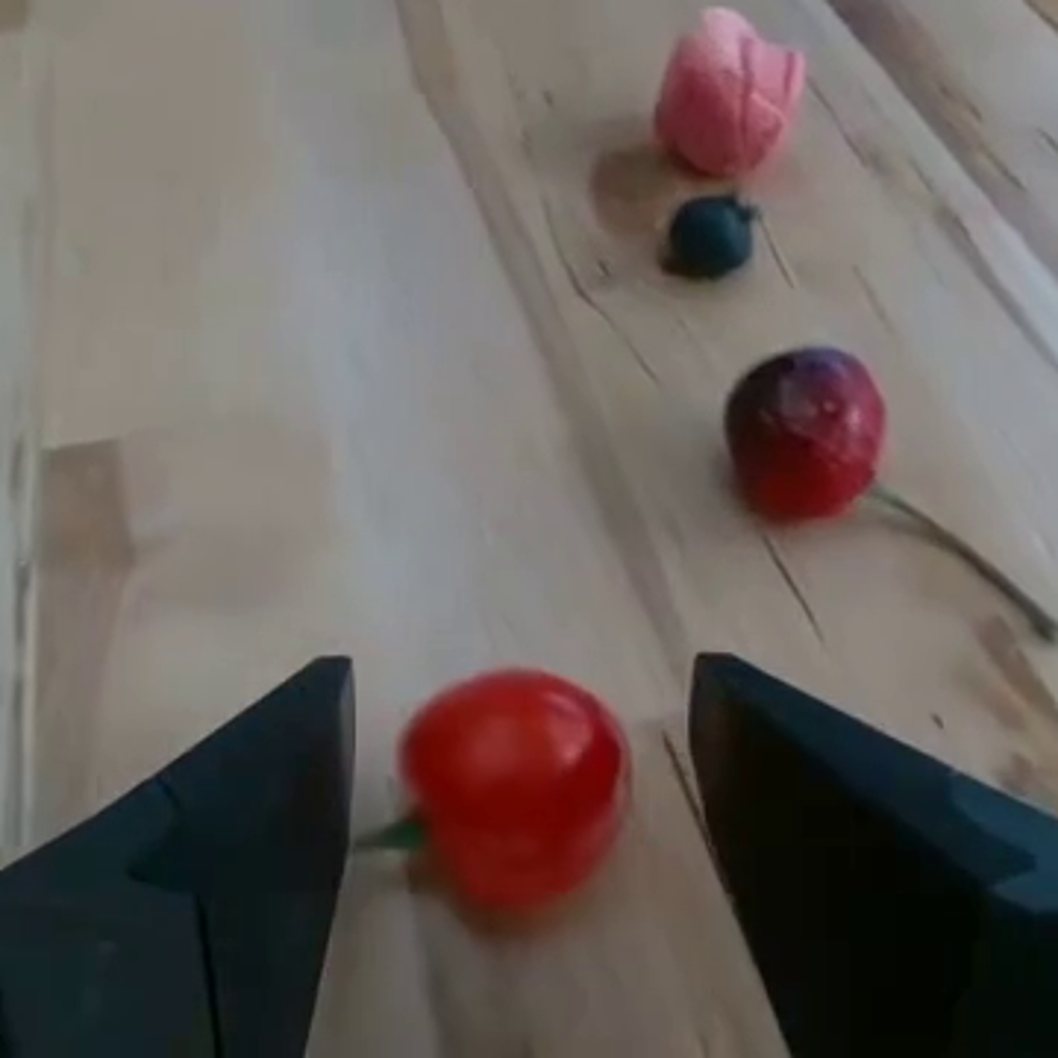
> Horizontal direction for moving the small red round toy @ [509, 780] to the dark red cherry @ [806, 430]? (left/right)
right
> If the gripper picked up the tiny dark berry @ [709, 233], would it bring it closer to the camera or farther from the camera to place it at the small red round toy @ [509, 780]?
closer
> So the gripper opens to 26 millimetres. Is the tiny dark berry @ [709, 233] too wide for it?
no
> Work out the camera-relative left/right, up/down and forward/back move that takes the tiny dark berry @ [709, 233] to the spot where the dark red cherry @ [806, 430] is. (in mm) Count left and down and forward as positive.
-4, 38, -33
